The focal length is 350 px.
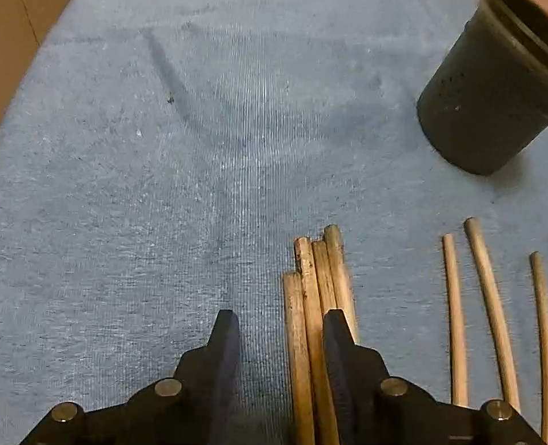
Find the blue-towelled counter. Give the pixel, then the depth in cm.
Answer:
[182,122], 17.7 cm

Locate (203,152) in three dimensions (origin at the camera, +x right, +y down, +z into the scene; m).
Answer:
(-0.035, -0.035, 0.172)

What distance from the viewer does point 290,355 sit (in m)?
0.138

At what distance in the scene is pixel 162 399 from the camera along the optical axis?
0.072 metres

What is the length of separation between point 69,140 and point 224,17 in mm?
139

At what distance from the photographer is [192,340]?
5.32 inches

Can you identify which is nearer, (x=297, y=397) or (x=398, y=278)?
(x=297, y=397)

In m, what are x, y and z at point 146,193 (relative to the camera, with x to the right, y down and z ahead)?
(-0.060, -0.014, 0.158)

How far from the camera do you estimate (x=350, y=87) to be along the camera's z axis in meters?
0.207

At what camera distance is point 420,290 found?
0.524ft

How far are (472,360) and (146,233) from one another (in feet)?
0.560

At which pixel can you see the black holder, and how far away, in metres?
(501, 90), 0.142 metres

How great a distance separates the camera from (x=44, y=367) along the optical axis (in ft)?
0.386

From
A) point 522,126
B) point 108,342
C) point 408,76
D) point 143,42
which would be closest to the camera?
point 108,342

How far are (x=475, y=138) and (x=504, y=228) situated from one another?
2.35 inches

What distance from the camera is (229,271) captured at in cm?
15.0

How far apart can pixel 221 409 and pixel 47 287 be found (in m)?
0.104

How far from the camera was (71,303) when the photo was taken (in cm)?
13.2

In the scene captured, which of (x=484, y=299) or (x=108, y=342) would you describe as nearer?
(x=108, y=342)
